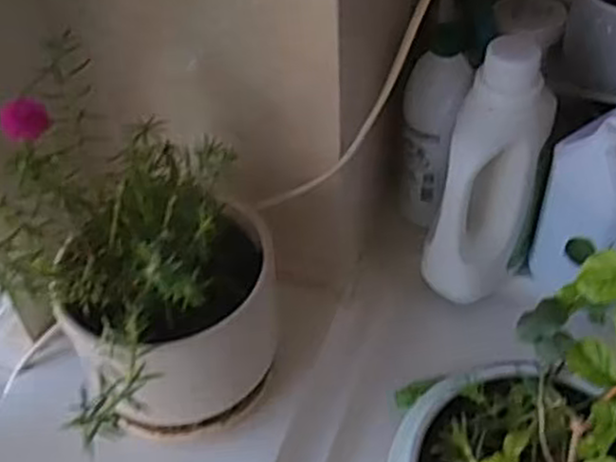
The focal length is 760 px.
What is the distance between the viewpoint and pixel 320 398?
2.258 feet

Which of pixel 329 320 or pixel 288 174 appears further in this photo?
pixel 329 320

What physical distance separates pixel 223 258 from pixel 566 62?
42.1 centimetres

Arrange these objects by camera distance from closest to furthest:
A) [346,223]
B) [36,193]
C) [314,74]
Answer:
[36,193] → [314,74] → [346,223]

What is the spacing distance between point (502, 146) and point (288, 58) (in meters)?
0.198

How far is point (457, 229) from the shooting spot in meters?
0.680

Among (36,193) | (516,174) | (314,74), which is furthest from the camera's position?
(516,174)

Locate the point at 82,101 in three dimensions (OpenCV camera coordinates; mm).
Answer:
(-163, -94, 561)

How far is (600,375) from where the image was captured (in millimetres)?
413

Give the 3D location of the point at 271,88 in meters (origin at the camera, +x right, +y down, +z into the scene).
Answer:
(-0.029, -0.115, 0.611)

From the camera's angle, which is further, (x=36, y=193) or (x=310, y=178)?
(x=310, y=178)

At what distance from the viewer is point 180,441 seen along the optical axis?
64.7 centimetres

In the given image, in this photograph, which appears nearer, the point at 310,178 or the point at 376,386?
the point at 310,178

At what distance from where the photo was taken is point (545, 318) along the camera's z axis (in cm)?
37.9

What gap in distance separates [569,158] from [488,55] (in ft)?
0.382

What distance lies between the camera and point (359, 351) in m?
0.722

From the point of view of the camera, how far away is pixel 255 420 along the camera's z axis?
26.13 inches

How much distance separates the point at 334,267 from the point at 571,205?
0.747 ft

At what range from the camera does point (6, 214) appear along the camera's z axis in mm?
521

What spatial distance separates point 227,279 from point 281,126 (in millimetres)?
132

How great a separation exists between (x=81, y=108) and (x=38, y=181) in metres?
0.066

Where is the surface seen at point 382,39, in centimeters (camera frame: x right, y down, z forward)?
(7.1, -18.3, 70.9)

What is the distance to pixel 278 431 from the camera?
0.663 m
